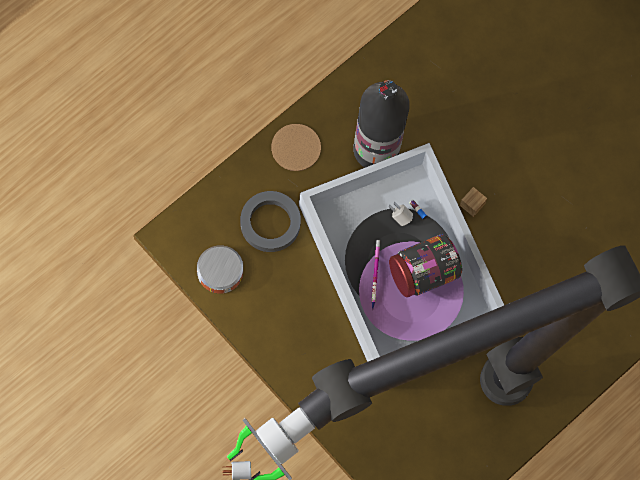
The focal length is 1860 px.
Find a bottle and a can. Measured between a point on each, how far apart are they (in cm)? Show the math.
Bottle: pixel (380, 123), depth ~ 328.8 cm
Can: pixel (220, 269), depth ~ 341.2 cm
Gap in the image plane ~ 39.0 cm
Depth gap = 341.2 - 328.8 = 12.4 cm
Total distance = sqrt(gap in the image plane**2 + depth gap**2) = sqrt(39.0**2 + 12.4**2) = 40.9 cm
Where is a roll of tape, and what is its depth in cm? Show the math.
Pixel: (277, 201)
Edge pixels: (271, 191), (271, 251)
Size in pixels = 251 - 191 = 60 px
Real size ~ 11.6 cm
Depth = focal length * real size / size in pixels = 1860 * 11.6 / 60 = 359.6 cm
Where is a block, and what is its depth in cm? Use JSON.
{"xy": [473, 201], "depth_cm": 346.9}
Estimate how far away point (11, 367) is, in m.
4.02
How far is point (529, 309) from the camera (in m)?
2.94
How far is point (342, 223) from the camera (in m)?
3.48
